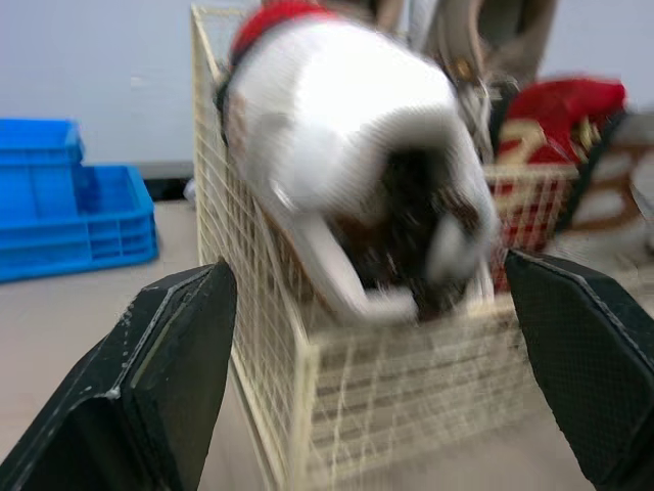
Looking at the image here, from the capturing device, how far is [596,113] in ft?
0.807

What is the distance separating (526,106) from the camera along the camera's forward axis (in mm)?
263

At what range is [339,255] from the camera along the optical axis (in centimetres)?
10.8

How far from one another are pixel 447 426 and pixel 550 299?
181mm

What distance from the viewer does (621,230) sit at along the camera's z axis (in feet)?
0.694

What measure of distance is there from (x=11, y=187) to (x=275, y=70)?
0.358 metres

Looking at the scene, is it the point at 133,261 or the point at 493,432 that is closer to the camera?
the point at 493,432

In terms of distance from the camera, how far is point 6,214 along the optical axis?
353 millimetres

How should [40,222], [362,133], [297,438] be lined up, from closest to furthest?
[362,133] < [297,438] < [40,222]

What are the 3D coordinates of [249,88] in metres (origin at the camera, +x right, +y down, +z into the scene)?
(-0.023, -0.043, 0.115)

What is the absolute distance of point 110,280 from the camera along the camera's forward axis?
1.262 feet

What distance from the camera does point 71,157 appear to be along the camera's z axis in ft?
1.195

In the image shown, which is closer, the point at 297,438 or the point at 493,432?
the point at 297,438

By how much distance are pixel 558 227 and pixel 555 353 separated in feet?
0.604

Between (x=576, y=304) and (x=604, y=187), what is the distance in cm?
18.8

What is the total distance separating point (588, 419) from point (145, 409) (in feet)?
0.237

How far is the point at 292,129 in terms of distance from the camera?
94 millimetres

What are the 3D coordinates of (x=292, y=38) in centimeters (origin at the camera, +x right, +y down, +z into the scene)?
(-1.1, -5.7, 11.5)

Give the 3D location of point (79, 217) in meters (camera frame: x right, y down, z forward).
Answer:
(-0.243, -0.021, 0.382)

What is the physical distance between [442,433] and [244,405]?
118mm

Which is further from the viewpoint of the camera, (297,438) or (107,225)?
(107,225)

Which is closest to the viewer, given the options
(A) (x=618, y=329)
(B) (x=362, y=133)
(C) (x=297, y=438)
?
(A) (x=618, y=329)

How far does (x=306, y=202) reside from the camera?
9.4 cm
